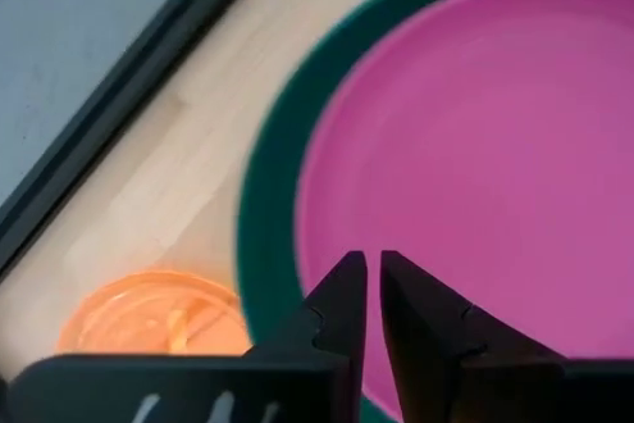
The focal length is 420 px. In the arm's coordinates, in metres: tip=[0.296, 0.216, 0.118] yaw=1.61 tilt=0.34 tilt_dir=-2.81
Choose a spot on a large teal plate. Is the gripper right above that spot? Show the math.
Large teal plate: pixel (269, 282)
Spot straight below the gripper: (375, 239)
Error right in the picture: about -0.049 m
Error up in the picture: about -0.019 m
Picture right, in the arm's axes = (cos(yaw), sin(yaw)) = (cos(1.61), sin(1.61)) = (-0.039, 0.999)
Picture up, in the arm's axes = (-sin(yaw), cos(yaw)) = (-0.999, -0.039)
Move = error right * picture right + error up * picture up = -0.049 * (-0.039, 0.999) + (-0.019) * (-0.999, -0.039) = (0.021, -0.048) m
New position = tip + move = (0.296, 0.216) + (0.021, -0.048) = (0.317, 0.168) m
Length of the move = sqrt(0.021^2 + (-0.048)^2) = 0.052 m
Lined up (within 0.02 m)? 0.052 >= 0.02, so no
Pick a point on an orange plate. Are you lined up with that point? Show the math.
Orange plate: pixel (160, 313)
Spot straight below the gripper: (375, 239)
Error right in the picture: about -0.125 m
Error up in the picture: about -0.047 m
Picture right, in the arm's axes = (cos(yaw), sin(yaw)) = (cos(1.61), sin(1.61)) = (-0.039, 0.999)
Picture up, in the arm's axes = (-sin(yaw), cos(yaw)) = (-0.999, -0.039)
Move = error right * picture right + error up * picture up = -0.125 * (-0.039, 0.999) + (-0.047) * (-0.999, -0.039) = (0.052, -0.123) m
New position = tip + move = (0.296, 0.216) + (0.052, -0.123) = (0.348, 0.093) m
Length of the move = sqrt(0.052^2 + (-0.123)^2) = 0.134 m
Lined up (within 0.02 m)? 0.134 >= 0.02, so no
